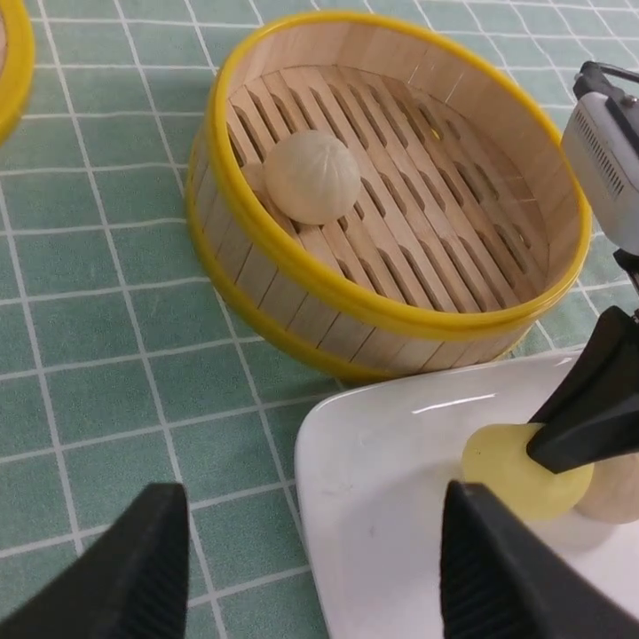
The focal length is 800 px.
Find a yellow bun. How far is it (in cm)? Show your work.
Pixel: (540, 493)
Edges: (473, 433), (576, 503)
Size in the image = √((576 - 473)² + (503 - 433)²) = 125 px
Physical size ≈ 5.7 cm
Depth = focal length · physical size / size in the image = 800 · 5.7 / 125 = 36.5 cm
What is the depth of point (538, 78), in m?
0.64
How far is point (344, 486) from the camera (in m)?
0.38
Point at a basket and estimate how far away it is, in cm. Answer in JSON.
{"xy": [386, 304], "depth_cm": 37.6}
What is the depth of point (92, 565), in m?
0.09
